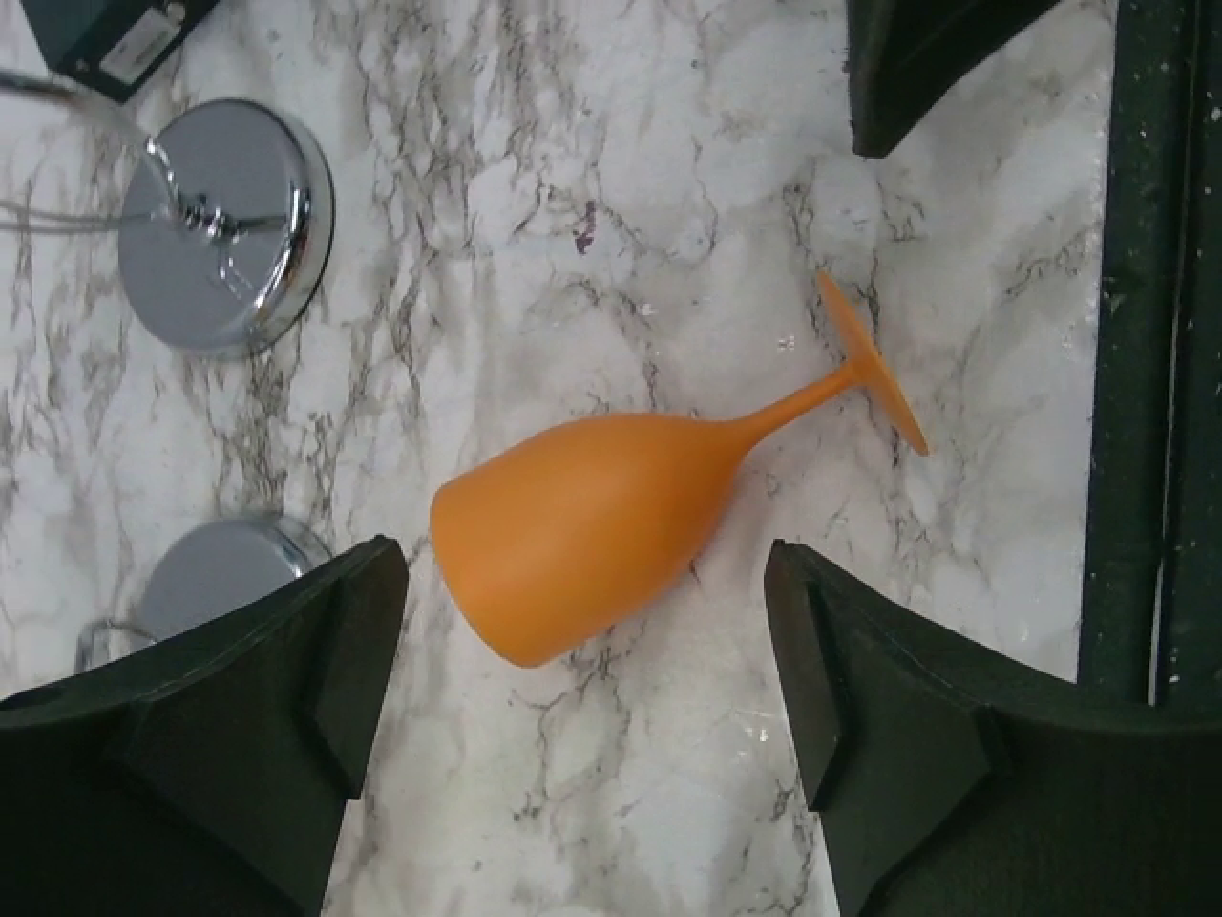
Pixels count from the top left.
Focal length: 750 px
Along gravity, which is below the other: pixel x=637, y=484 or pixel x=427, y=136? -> Pixel x=427, y=136.
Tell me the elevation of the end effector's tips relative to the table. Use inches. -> About 6.9in.
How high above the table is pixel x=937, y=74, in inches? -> About 4.1in.
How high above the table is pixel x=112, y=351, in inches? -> About 0.0in.
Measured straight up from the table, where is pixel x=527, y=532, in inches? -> About 3.0in.
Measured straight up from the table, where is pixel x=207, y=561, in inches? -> About 0.7in.
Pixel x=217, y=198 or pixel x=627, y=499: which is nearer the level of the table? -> Pixel x=217, y=198.
